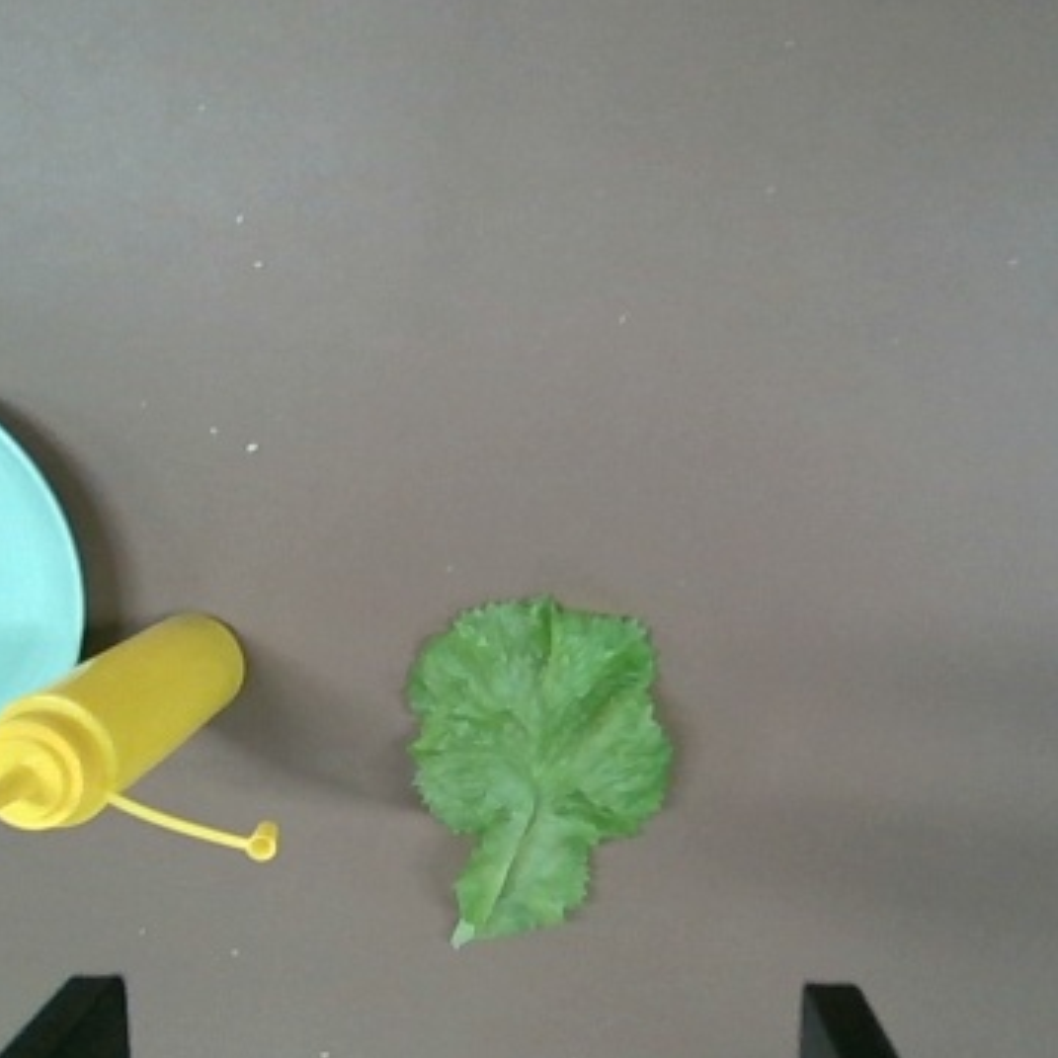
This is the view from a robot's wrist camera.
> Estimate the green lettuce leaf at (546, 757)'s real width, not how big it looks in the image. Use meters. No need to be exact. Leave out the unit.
0.11
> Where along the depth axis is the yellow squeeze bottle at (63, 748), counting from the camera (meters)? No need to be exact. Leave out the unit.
0.37
